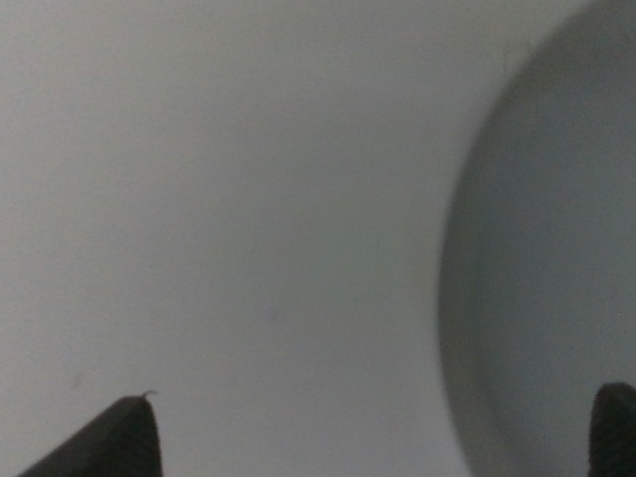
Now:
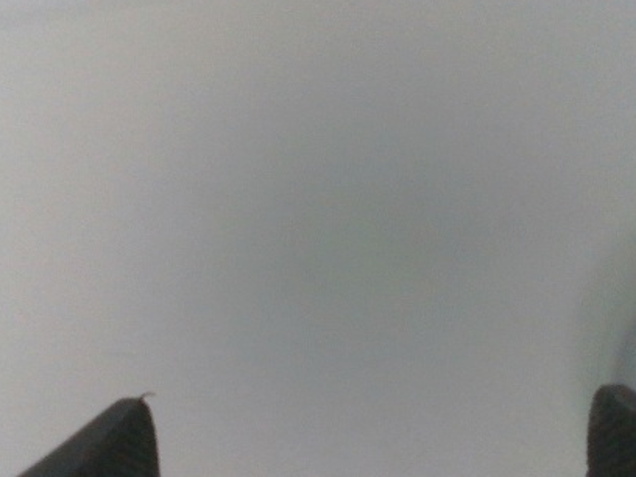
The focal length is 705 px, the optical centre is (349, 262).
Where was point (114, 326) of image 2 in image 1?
[292, 251]
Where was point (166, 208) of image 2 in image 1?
[424, 44]
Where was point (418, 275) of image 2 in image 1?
out of view
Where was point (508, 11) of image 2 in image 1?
out of view
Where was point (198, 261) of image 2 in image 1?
[466, 163]
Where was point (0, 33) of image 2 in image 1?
out of view
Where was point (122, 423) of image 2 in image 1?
on the gripper
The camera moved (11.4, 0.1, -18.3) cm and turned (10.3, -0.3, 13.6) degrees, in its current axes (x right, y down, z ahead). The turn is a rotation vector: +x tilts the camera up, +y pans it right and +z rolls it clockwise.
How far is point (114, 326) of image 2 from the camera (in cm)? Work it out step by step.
Same point in image 1: (292, 251)
Lens distortion: small
Corrected for the turn = (292, 251) rotated by (-10.3, 0.3, -13.6) degrees = (309, 391)
Parallax in x = 309 - 114 = 195 px
Pixels from centre = 309 - 349 = -40 px
Depth = (focal length · move right - pixels from centre · move ahead) / parallax = (705 · 11.4 - (-40) · (-18.3)) / 195 = (8037 - 732) / 195 = 7305 / 195 = 37.5 cm
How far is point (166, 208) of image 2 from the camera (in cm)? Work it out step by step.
Same point in image 1: (424, 44)
Lens distortion: small
Corrected for the turn = (424, 44) rotated by (-10.3, 0.3, -13.6) degrees = (388, 164)
Parallax in x = 388 - 166 = 222 px
Pixels from centre = 388 - 349 = 39 px
Depth = (focal length · move right - pixels from centre · move ahead) / parallax = (705 · 11.4 - 39 · (-18.3)) / 222 = (8037 - (-713.7)) / 222 = 8750.7 / 222 = 39.4 cm
